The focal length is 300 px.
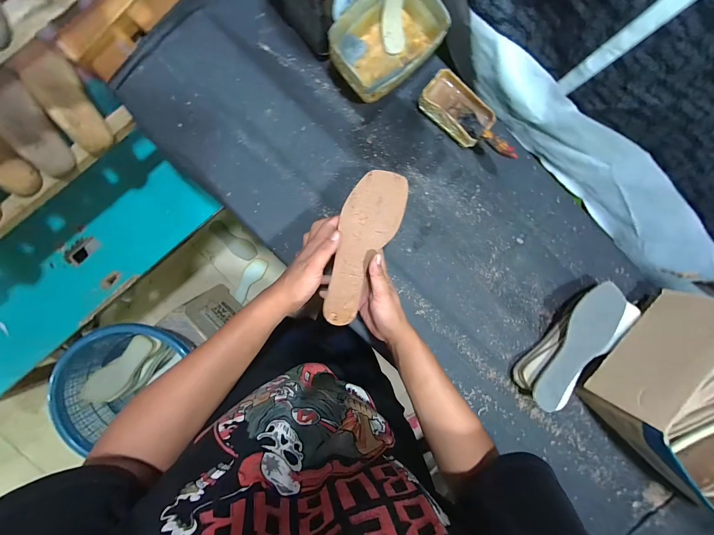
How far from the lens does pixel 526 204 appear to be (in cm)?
56.4

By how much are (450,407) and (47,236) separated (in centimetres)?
103.5

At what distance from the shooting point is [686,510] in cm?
59.0

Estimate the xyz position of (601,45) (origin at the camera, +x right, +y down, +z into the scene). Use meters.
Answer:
(0.411, -0.373, 0.505)

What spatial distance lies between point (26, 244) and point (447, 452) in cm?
107.6

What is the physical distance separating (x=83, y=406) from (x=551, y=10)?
144.5cm

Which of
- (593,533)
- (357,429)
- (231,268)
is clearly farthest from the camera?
(231,268)

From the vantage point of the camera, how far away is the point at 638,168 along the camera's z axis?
2.166 ft

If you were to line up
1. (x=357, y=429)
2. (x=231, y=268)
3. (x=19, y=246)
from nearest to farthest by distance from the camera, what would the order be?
(x=357, y=429) < (x=19, y=246) < (x=231, y=268)

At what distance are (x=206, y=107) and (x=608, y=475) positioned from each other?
105.2cm

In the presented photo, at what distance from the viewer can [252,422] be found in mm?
316

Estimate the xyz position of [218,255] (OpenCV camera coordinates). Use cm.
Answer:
(-64.8, -5.5, 140.5)

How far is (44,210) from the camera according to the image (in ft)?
2.461

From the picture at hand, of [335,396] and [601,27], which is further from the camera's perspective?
[601,27]

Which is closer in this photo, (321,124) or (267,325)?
(267,325)

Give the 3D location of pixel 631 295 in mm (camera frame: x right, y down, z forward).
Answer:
(533, 54, 582)

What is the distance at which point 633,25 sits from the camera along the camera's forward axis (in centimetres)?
45.0

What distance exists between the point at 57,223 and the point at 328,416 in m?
0.902

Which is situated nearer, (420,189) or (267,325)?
(267,325)

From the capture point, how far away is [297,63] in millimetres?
567

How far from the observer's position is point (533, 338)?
0.588 m

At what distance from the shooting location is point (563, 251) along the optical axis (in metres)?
0.576

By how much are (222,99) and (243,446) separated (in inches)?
21.43
